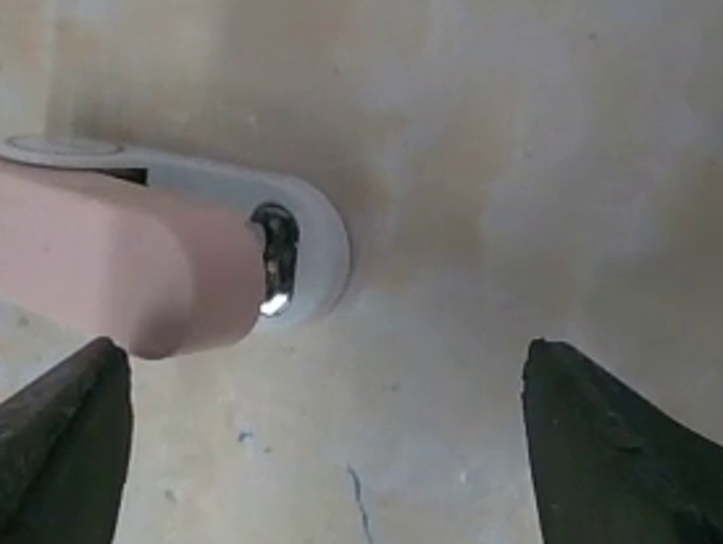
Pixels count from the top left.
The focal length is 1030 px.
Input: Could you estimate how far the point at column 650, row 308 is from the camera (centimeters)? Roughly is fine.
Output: About 16 cm from the camera.
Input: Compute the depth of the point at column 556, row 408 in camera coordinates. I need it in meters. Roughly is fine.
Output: Approximately 0.13 m.
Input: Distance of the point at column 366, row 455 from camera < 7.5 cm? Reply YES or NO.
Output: NO
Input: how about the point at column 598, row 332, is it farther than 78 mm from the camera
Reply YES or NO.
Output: YES
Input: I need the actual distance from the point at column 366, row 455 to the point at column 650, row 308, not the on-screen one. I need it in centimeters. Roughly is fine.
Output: approx 6 cm
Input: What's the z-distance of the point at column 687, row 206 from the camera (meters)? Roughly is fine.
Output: Depth: 0.15 m.
